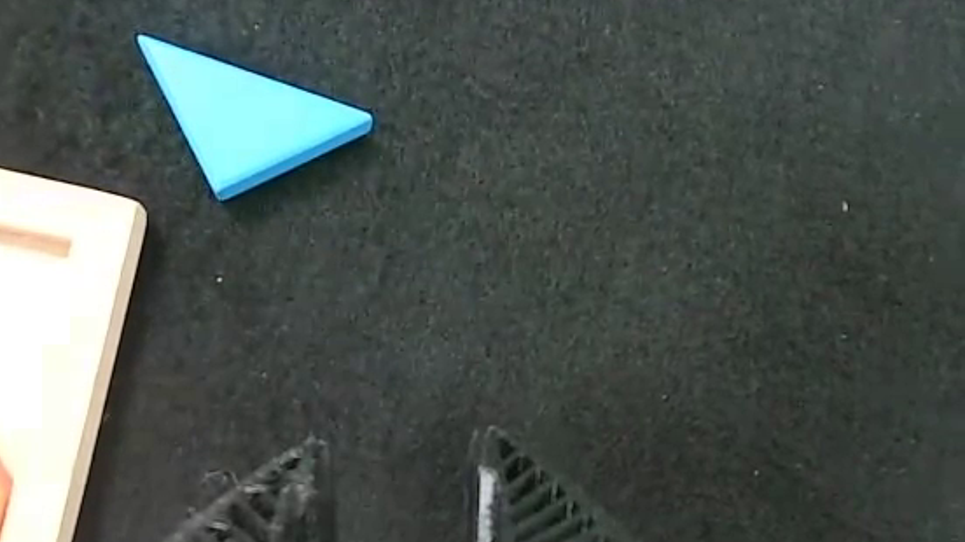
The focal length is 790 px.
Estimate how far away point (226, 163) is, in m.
0.152
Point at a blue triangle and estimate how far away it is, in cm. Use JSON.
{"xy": [250, 123], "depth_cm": 15.4}
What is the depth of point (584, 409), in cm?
16.2
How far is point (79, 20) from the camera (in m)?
0.161
